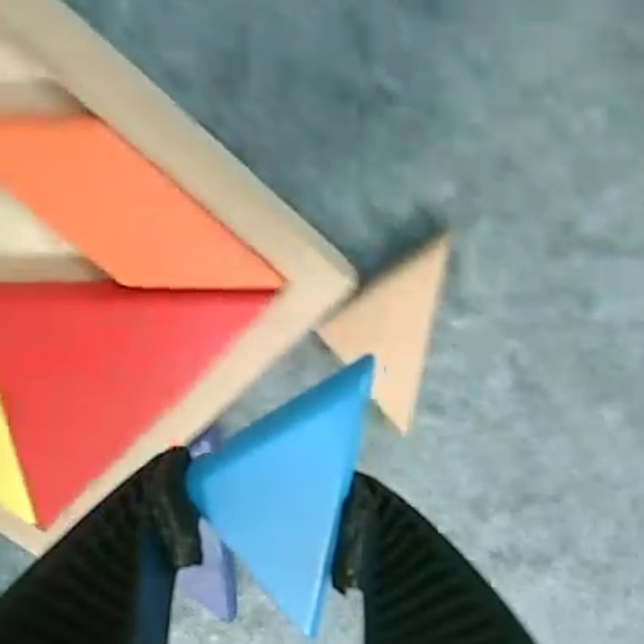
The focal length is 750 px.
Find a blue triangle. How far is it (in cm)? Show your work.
Position in the image: (270, 492)
Opposite edges: (191, 464), (344, 497)
Apparent size = √((344 - 191)² + (497 - 464)²) = 157 px
True size ≈ 2.5 cm
Distance from the camera = focal length × true size / apparent size = 750 × 2.5 / 157 = 11.9 cm
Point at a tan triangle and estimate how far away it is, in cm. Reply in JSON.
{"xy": [386, 321], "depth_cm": 15.8}
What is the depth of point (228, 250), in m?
0.155
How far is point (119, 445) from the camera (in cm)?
18.1
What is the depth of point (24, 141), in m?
0.149
